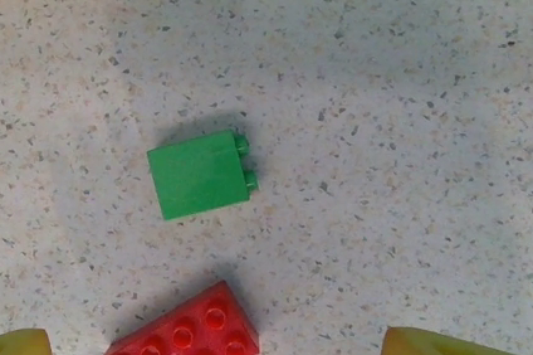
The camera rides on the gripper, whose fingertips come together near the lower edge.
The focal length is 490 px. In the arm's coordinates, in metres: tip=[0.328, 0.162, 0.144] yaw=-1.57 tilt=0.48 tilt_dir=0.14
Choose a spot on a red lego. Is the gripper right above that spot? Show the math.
Red lego: at (204, 336)
Spot straight below the gripper: (233, 250)
Error right in the image: about -0.012 m
Error up in the image: about -0.034 m
Image right, in the arm's axes = (cos(yaw), sin(yaw)) = (cos(-1.57), sin(-1.57)) = (0.001, -1.000)
Image up, in the arm's axes = (-sin(yaw), cos(yaw)) = (1.000, 0.001)
Move = error right * image right + error up * image up = -0.012 * (0.001, -1.000) + (-0.034) * (1.000, 0.001) = (-0.034, 0.012) m
Target = tip + move = (0.328, 0.162) + (-0.034, 0.012) = (0.294, 0.174) m
Distance to move = sqrt((-0.034)^2 + 0.012^2) = 0.036 m
Lined up (within 0.02 m)? 0.036 >= 0.02, so no
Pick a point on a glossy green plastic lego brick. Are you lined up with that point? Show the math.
Glossy green plastic lego brick: at (199, 175)
Spot straight below the gripper: (233, 250)
Error right in the image: about -0.014 m
Error up in the image: about 0.034 m
Image right, in the arm's axes = (cos(yaw), sin(yaw)) = (cos(-1.57), sin(-1.57)) = (0.001, -1.000)
Image up, in the arm's axes = (-sin(yaw), cos(yaw)) = (1.000, 0.001)
Move = error right * image right + error up * image up = -0.014 * (0.001, -1.000) + 0.034 * (1.000, 0.001) = (0.034, 0.014) m
Target = tip + move = (0.328, 0.162) + (0.034, 0.014) = (0.362, 0.176) m
Distance to move = sqrt(0.034^2 + 0.014^2) = 0.037 m
Lined up (within 0.02 m)? 0.037 >= 0.02, so no
